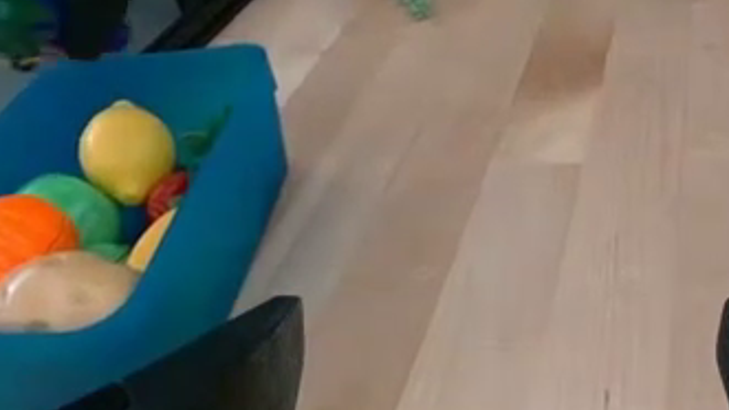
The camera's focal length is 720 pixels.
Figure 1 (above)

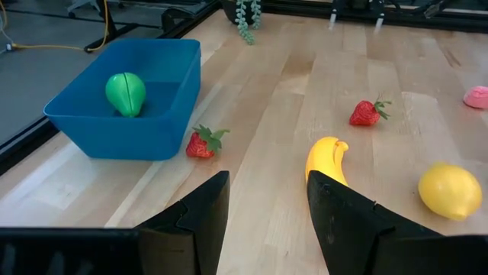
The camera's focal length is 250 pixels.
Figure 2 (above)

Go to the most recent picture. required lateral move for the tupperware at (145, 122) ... left
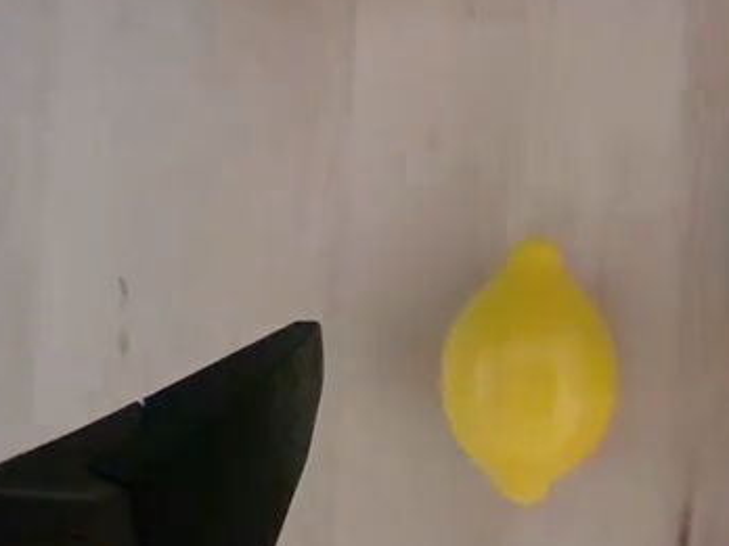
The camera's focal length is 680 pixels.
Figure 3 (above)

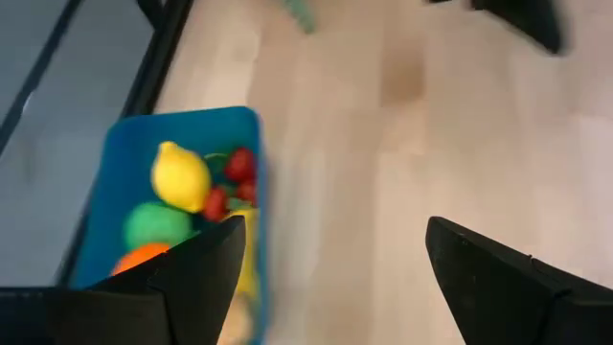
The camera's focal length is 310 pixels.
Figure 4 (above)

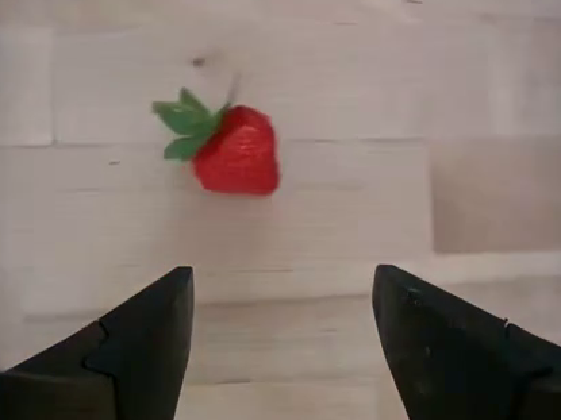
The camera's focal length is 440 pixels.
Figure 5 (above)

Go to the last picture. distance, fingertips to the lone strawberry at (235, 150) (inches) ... 2
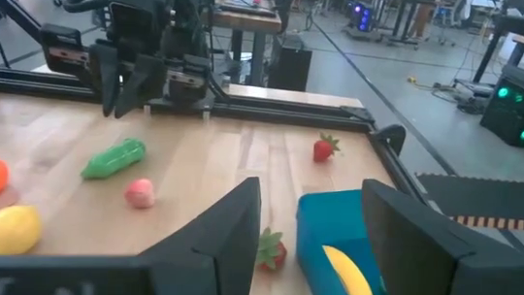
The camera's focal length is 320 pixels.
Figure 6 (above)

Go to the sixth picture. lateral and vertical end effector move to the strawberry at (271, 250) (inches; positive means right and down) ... -1, +6
